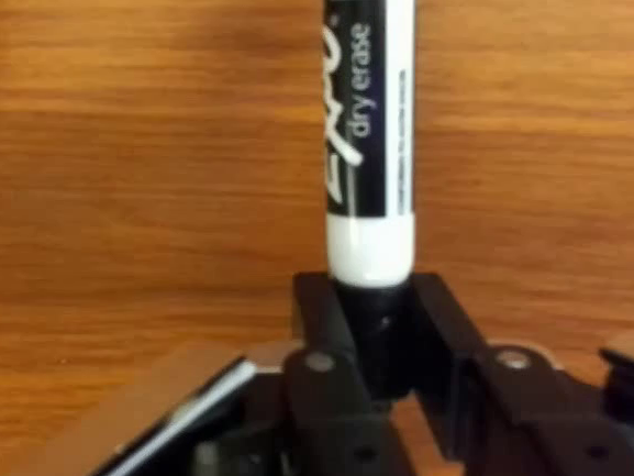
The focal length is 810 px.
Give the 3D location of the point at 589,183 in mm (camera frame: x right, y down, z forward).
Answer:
(74, -15, 230)

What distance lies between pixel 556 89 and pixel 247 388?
0.452 ft

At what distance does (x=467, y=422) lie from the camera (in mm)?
137

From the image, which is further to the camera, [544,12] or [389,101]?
[544,12]

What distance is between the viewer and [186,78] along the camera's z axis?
0.721 ft

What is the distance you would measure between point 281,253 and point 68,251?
6.3 cm

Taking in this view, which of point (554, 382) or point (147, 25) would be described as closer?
point (554, 382)

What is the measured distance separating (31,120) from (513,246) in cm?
14.1

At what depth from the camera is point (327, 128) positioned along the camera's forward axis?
0.503 feet

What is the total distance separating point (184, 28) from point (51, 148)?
5.1 centimetres

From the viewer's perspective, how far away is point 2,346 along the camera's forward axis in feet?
0.79

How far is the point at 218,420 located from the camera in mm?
118

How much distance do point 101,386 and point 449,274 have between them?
0.11 metres

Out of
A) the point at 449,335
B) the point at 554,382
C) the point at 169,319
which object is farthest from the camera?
the point at 169,319

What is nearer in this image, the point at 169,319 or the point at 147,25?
the point at 147,25

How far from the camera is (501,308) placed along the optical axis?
9.42 inches

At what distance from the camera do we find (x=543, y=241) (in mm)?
234

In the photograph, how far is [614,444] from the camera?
0.10 m

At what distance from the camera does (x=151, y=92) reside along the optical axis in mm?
221

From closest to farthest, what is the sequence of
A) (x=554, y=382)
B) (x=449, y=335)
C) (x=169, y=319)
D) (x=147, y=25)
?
(x=554, y=382) < (x=449, y=335) < (x=147, y=25) < (x=169, y=319)

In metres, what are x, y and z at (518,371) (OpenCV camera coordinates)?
(0.030, 0.020, 0.126)

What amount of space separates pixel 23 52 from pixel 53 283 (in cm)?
6.8

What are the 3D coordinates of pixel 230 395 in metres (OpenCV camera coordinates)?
(-0.013, 0.024, 0.121)
